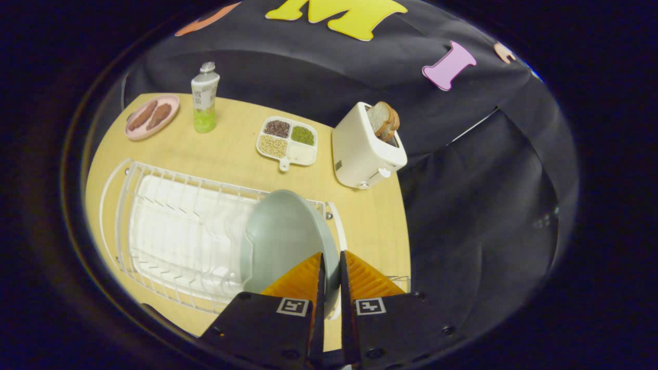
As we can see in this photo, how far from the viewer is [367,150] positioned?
34.9 centimetres

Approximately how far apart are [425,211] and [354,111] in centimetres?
66.4

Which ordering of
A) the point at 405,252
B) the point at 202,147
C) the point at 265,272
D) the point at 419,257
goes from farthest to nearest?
the point at 419,257, the point at 405,252, the point at 202,147, the point at 265,272

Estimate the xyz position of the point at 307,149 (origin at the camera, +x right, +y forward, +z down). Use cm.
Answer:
(-6.2, 47.2, -11.9)

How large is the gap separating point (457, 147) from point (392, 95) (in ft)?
1.54

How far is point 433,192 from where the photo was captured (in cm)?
73.3

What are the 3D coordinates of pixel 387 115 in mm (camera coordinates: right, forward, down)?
(132, 336, -184)

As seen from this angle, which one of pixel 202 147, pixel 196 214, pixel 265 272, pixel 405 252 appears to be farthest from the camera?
pixel 405 252

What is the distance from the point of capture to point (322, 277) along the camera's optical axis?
9.9 centimetres

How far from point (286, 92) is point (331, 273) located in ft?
1.97

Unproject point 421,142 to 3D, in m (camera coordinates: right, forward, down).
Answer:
(0.474, 0.738, -0.251)

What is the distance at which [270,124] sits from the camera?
0.45m

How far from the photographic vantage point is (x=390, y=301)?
2.30 inches

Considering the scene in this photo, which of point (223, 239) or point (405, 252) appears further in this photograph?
point (405, 252)

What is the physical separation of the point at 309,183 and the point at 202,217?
28.0 centimetres

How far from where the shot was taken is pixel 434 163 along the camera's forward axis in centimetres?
76.2

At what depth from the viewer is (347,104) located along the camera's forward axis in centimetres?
54.8

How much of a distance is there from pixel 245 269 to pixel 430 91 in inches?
33.04

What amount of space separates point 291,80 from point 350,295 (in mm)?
607

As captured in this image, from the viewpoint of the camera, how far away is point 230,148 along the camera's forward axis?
0.36m

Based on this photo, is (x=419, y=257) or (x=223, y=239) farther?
(x=419, y=257)

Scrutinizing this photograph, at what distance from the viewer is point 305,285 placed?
0.09 metres

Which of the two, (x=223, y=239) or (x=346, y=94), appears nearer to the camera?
(x=223, y=239)
